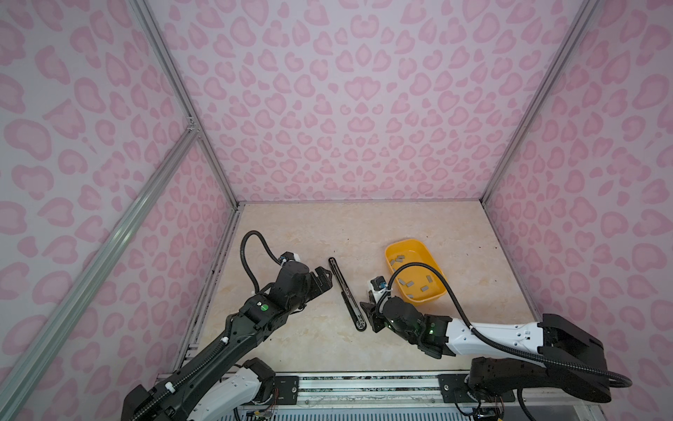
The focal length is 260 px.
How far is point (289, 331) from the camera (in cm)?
85.9
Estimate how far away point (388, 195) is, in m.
1.25
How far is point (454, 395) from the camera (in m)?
0.74
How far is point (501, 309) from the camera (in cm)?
90.5
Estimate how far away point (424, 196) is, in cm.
126.0
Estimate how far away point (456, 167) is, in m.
1.13
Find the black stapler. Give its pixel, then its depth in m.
(359, 321), 0.853 m
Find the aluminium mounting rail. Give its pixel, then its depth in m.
(416, 396), 0.737 m
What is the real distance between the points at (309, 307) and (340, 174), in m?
0.57
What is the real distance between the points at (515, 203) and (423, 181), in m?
0.38
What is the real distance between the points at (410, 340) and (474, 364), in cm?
20.3
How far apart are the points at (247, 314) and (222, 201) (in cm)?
79.6
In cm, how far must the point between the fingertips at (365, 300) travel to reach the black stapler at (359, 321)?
9.4
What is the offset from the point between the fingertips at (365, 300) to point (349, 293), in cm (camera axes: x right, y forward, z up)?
-4.6, 12.0, -0.9
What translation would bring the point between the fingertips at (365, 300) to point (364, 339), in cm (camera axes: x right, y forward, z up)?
0.0, 3.5, -13.7
